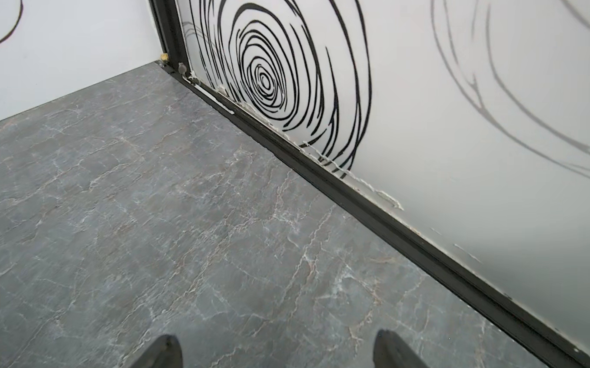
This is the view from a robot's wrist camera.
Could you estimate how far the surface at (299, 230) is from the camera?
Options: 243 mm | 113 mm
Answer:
243 mm
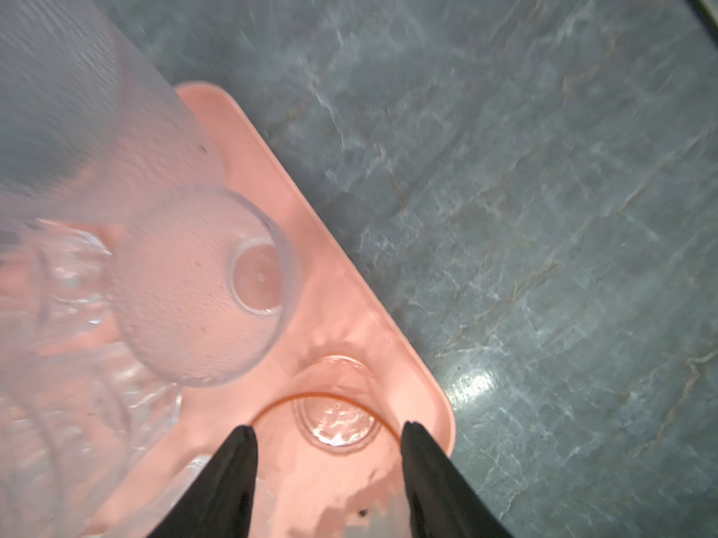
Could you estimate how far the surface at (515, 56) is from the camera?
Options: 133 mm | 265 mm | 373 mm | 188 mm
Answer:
188 mm
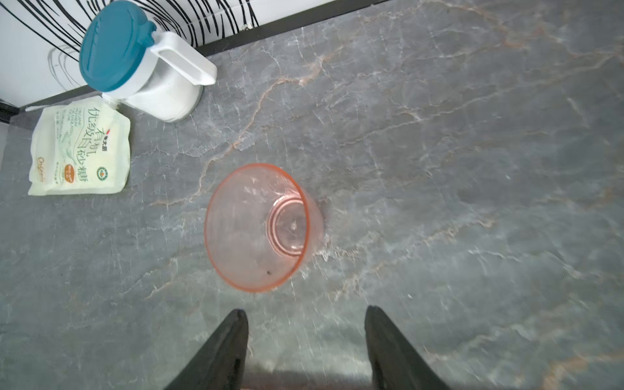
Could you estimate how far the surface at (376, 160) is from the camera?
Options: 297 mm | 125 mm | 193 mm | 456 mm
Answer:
193 mm
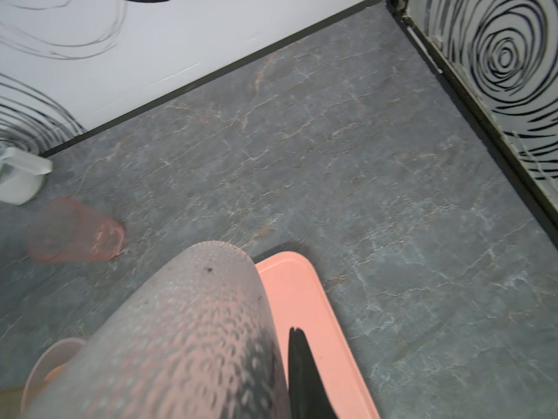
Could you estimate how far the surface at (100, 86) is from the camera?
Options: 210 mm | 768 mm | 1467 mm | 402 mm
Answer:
402 mm
